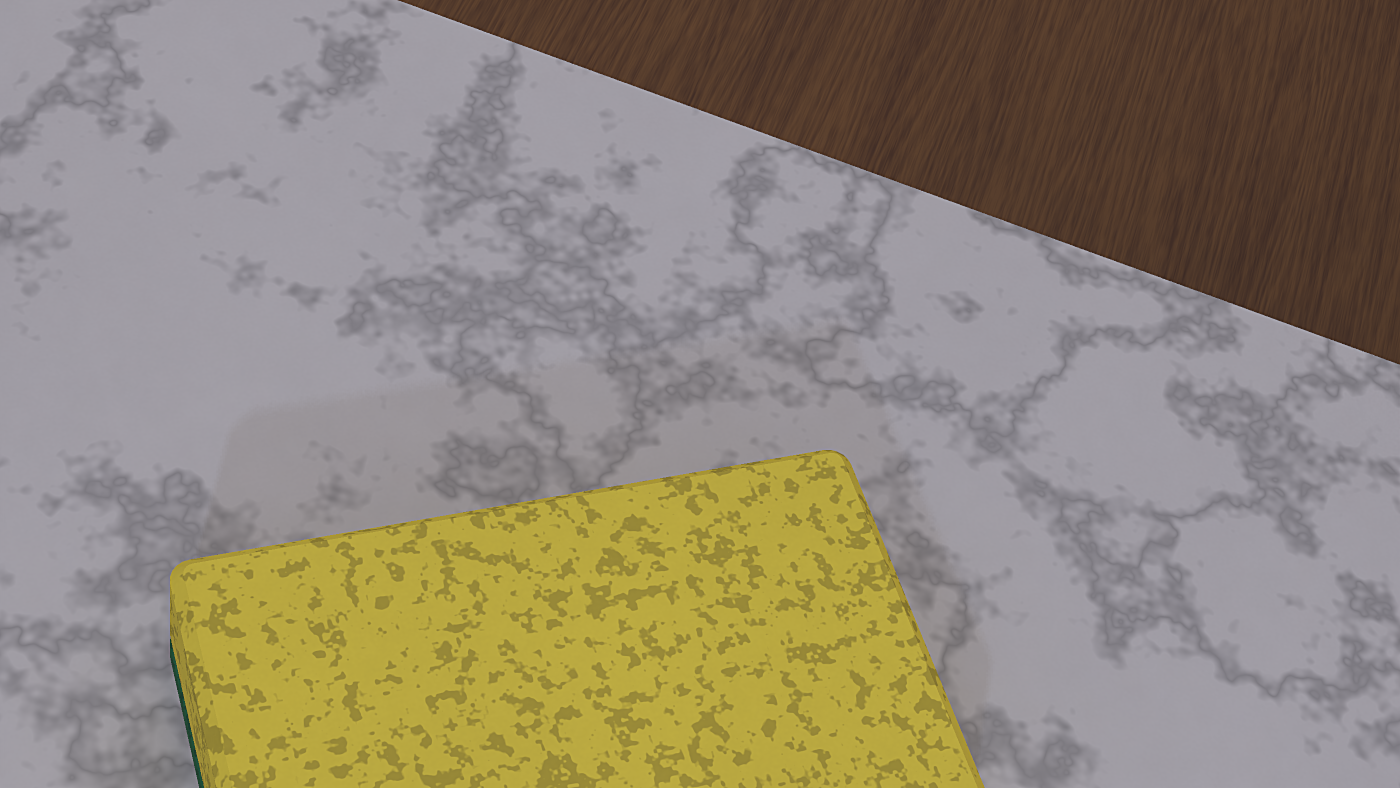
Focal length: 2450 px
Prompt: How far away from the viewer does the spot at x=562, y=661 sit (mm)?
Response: 369 mm.

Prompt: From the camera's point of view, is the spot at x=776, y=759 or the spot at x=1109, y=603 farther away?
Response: The spot at x=1109, y=603.

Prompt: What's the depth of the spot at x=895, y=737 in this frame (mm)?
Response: 371 mm.

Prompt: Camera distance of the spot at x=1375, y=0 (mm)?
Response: 1677 mm.

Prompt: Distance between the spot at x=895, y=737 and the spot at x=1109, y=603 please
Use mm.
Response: 69 mm.

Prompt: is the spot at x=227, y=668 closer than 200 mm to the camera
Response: Nope.

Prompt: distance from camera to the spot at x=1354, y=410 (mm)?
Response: 459 mm.

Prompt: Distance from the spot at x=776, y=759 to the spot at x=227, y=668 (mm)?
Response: 82 mm.

